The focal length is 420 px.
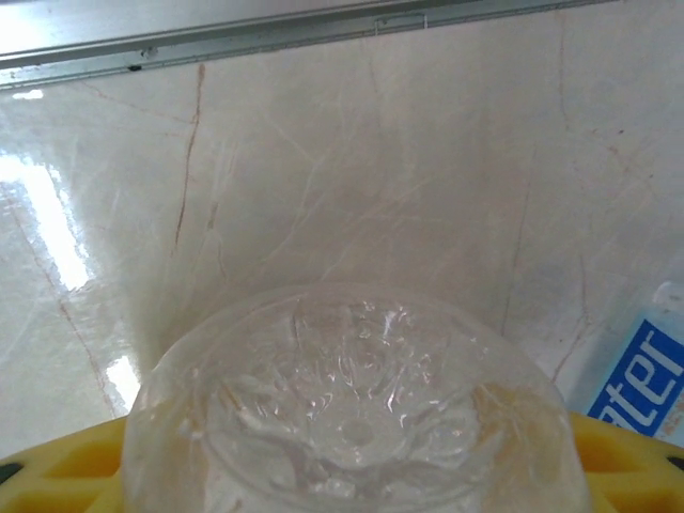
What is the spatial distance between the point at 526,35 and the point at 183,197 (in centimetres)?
7.2

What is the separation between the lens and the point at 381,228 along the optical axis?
0.290 ft

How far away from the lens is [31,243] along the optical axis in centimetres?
8.0

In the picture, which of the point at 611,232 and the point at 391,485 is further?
the point at 611,232

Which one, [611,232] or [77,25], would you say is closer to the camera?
[77,25]

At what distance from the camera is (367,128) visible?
0.264 feet

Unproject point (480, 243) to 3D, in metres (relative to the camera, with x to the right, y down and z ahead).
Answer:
(0.032, -0.003, 0.093)

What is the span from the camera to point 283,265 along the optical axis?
8.9 cm

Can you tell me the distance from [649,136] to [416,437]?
0.262 feet

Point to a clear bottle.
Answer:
[353, 362]

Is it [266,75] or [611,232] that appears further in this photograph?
[611,232]

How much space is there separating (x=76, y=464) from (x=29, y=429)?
4.5 cm

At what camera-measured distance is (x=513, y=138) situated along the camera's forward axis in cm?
8.5

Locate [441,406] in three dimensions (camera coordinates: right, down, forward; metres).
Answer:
(0.017, 0.024, 0.068)

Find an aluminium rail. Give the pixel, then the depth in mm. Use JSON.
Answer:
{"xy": [214, 37], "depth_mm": 76}

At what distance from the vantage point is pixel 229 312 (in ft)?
0.292

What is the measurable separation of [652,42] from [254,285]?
93mm

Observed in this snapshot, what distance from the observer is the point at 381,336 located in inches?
2.98

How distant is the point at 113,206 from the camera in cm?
8.0
